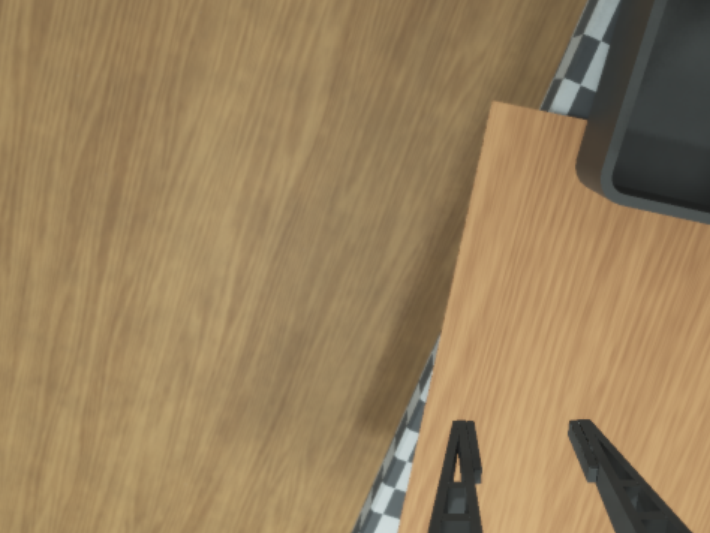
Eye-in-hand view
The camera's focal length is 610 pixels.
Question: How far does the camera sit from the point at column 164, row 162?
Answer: 94.5 centimeters

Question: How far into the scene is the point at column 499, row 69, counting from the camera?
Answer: 86.4 centimeters

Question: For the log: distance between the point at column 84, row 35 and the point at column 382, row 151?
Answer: 42.9 centimeters

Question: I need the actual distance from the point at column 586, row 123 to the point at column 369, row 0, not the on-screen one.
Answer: 65.6 centimeters

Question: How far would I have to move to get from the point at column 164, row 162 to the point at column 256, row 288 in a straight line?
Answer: 22.5 centimeters

